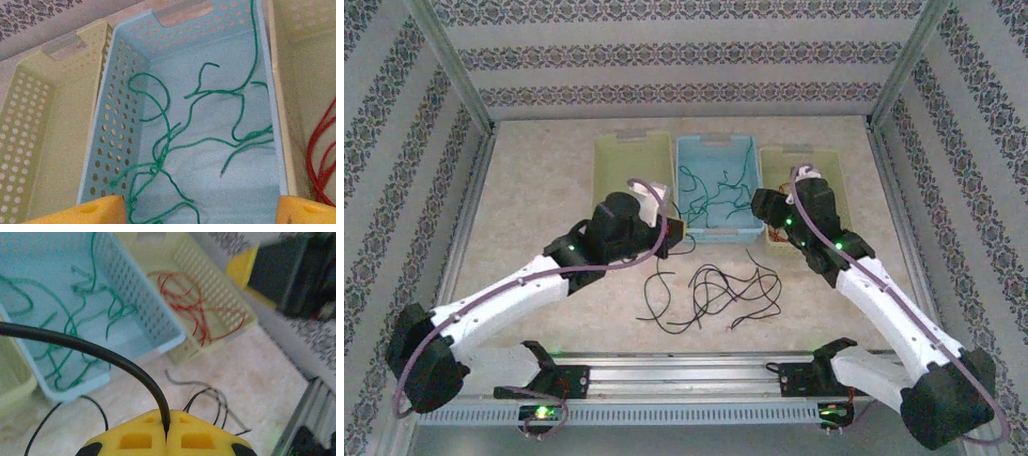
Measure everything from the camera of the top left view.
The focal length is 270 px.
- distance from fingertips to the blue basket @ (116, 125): 273 millimetres
